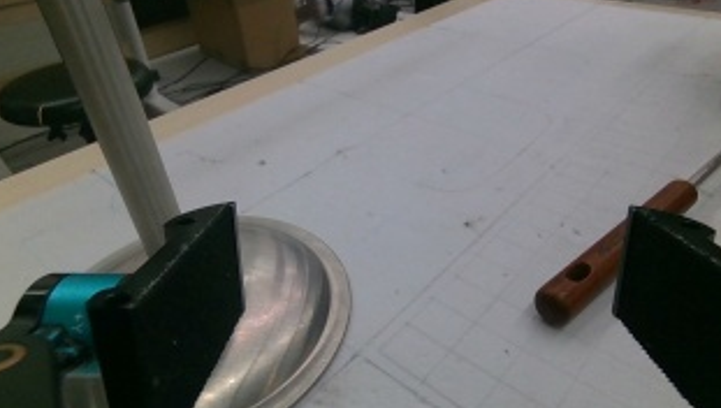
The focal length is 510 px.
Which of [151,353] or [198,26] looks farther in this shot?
[198,26]

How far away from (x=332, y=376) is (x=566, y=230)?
0.498 feet

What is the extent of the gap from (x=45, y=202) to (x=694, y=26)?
63.8 cm

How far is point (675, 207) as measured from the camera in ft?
0.849

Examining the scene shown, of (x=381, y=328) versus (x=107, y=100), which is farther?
(x=381, y=328)

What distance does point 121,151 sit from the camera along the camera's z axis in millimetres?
184

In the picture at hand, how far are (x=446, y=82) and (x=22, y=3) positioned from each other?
205.4 centimetres

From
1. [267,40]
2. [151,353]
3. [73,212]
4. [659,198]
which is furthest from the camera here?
[267,40]

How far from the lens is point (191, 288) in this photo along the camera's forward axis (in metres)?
0.081

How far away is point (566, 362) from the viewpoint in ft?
0.674

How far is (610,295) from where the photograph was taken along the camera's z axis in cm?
23.2

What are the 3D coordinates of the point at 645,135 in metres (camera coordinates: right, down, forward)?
(0.204, -0.049, 0.350)

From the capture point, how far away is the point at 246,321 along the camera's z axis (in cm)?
23.5

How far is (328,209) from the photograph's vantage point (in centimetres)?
30.8

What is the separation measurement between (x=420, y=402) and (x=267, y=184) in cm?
18.6

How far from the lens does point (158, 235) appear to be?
208 mm

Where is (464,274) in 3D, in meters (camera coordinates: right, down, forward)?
(0.053, 0.036, 0.252)

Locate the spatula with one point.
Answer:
(634,239)
